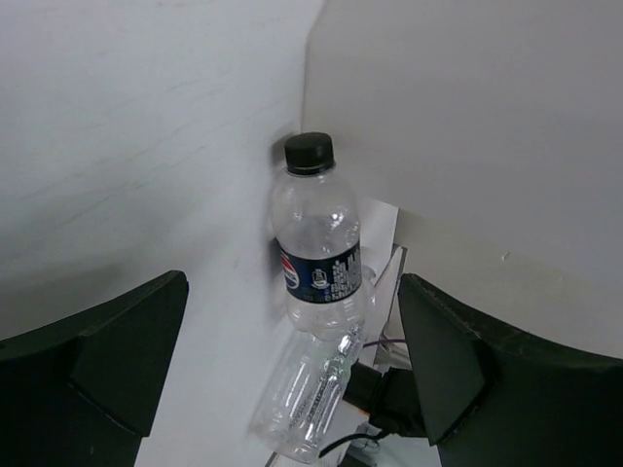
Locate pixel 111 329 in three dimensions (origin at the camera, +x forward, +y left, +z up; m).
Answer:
(0.094, 0.048, -0.023)

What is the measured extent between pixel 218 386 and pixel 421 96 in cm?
23.1

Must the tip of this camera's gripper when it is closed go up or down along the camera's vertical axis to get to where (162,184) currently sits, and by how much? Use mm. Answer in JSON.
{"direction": "up", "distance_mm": 40}

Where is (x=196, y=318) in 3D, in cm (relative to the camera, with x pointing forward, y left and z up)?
(22.1, 6.3, -4.7)

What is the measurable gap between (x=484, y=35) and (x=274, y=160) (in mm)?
133

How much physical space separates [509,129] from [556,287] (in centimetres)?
57.9

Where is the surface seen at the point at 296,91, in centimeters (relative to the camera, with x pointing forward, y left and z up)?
(24.3, 0.5, 9.3)

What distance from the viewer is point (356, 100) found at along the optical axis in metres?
0.234

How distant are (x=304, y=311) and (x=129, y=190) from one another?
166 mm

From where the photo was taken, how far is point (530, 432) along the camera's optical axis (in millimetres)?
63

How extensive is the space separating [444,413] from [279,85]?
0.191 meters

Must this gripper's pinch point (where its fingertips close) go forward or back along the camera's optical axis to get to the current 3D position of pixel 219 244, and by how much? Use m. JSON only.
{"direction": "forward", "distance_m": 0.070}

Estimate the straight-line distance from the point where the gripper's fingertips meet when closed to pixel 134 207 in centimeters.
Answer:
7.2

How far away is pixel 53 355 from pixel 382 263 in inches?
23.69

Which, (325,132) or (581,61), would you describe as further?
(325,132)

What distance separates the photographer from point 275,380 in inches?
14.31

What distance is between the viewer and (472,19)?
18.8cm

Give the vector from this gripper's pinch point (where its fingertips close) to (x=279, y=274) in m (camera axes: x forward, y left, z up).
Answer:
(0.155, 0.014, -0.013)

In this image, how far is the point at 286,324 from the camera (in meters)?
0.350

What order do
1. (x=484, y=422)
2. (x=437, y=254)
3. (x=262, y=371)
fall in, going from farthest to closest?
(x=437, y=254), (x=262, y=371), (x=484, y=422)

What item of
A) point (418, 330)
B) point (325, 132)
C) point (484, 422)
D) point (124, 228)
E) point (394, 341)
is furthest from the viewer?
point (394, 341)

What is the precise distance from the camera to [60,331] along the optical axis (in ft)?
0.285

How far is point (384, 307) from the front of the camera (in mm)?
803

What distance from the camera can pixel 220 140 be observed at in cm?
19.3

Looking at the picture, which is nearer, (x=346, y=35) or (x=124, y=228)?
(x=124, y=228)

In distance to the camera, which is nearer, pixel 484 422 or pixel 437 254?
pixel 484 422

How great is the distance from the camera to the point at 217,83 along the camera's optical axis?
179mm
